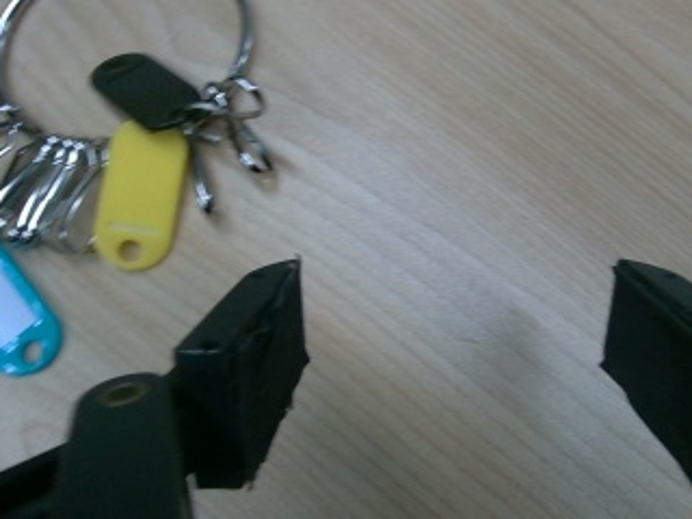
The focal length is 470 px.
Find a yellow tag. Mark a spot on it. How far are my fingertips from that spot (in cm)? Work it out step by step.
Where the fingertips would meet: at (453, 286), depth: about 11.2 cm
Yellow tag: at (148, 154), depth: about 14.6 cm
Ahead = object depth - fingertip depth = 14.6 - 11.2 = 3.4 cm
Right of the fingertips: about -9.3 cm
Down from the fingertips: about -3.9 cm
Straight-line distance = sqrt(ahead^2 + right^2 + down^2) = sqrt(3.4^2 + (-9.3)^2 + (-3.9)^2) = 10.6 cm
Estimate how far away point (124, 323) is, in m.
0.14
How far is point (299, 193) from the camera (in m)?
0.15
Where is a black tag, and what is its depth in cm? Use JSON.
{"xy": [141, 87], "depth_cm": 15.0}
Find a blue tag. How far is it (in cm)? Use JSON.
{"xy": [11, 323], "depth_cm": 13.9}
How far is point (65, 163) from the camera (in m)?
0.15
